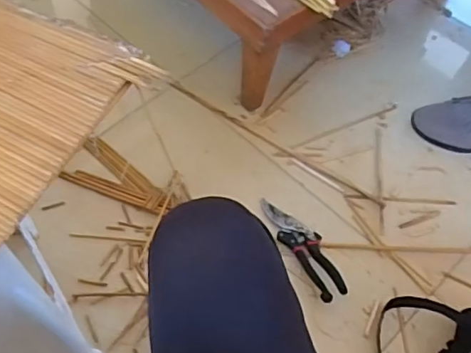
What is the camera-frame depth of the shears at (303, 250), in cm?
85.4
